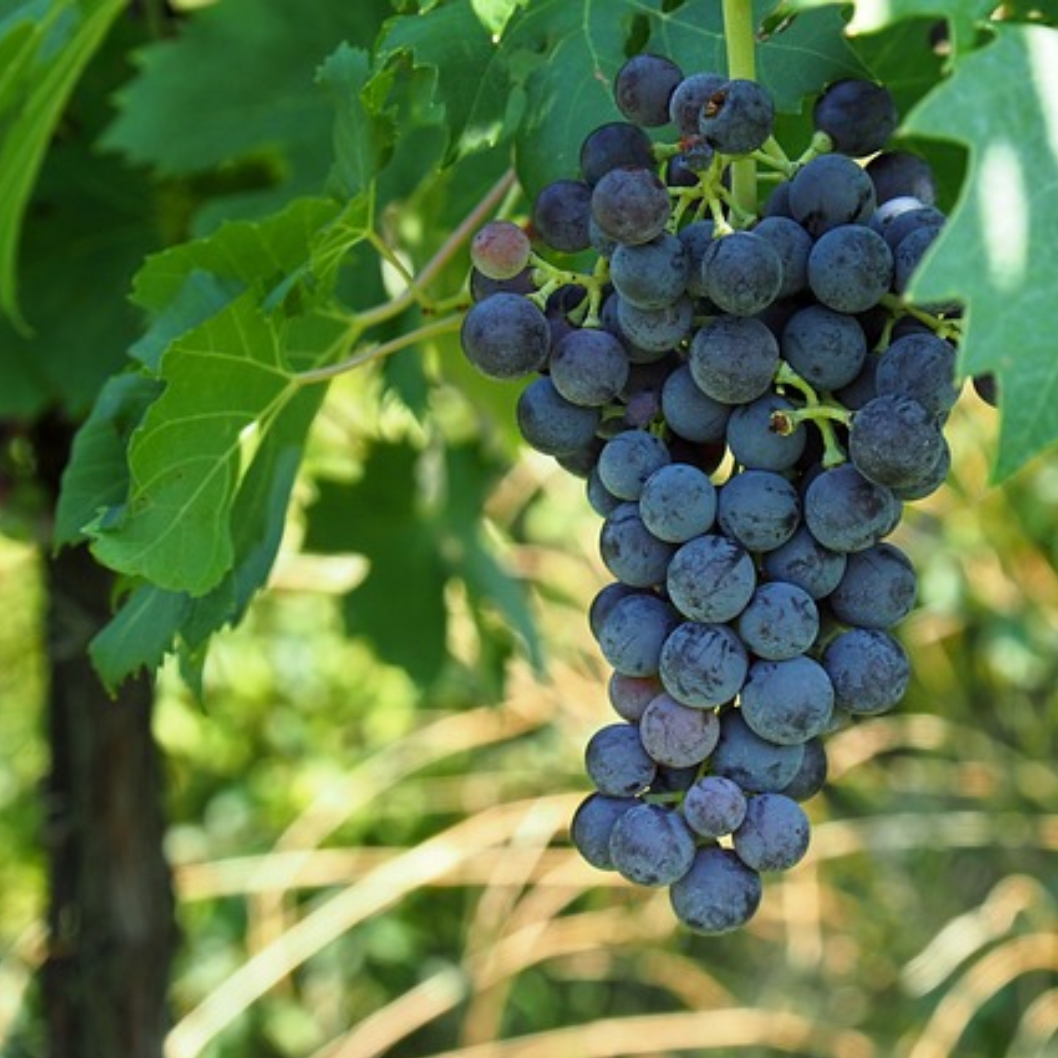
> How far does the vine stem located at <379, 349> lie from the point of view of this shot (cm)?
54.1 centimetres
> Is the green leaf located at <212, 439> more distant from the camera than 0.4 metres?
yes
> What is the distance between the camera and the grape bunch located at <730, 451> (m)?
0.486 metres
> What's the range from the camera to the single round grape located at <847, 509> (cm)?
46.7 centimetres
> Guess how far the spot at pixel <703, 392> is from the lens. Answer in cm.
47.8 centimetres
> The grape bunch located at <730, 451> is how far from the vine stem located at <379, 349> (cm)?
9.2 centimetres
